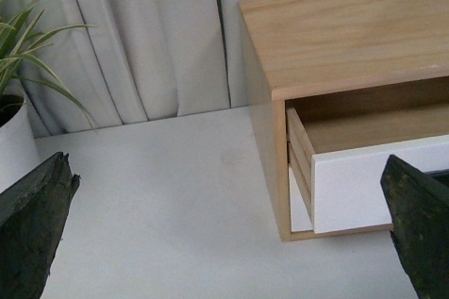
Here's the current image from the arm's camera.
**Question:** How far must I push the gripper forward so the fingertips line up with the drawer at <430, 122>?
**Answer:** Around 24.4 cm

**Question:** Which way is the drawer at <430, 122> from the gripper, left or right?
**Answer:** Right

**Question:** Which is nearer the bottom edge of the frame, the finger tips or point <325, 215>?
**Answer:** Point <325, 215>

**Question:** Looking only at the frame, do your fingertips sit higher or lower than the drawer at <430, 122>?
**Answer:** Lower

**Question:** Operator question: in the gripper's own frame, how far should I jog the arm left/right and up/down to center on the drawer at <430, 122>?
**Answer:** 24.4 cm right; 14.7 cm down

